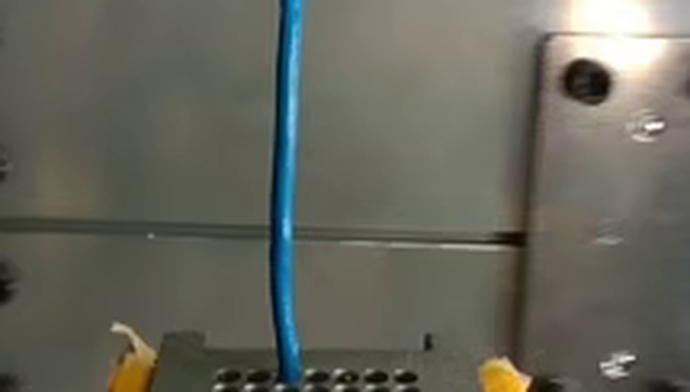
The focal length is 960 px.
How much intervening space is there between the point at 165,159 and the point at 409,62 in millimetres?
62

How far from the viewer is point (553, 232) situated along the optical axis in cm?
23.4

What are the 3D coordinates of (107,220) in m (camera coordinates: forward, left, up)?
(0.231, 0.057, -0.006)

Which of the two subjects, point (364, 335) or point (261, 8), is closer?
point (261, 8)

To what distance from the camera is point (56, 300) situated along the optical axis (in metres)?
0.23

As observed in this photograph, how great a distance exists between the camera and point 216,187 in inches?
9.08

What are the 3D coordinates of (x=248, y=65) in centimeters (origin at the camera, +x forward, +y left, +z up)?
(22.4, 2.2, 3.0)

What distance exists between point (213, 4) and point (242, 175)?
0.04 meters

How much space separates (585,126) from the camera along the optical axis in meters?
0.23

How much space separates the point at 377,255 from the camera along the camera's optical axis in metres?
0.24

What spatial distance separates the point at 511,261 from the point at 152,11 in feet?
0.34

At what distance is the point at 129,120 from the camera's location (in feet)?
0.74

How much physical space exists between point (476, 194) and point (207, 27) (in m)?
0.07

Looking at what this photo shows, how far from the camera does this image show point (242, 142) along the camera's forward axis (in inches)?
9.00

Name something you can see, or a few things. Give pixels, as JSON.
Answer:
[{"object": "connector", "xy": [312, 390]}, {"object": "thin blue cable", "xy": [287, 107]}]

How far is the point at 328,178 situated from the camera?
0.760 feet
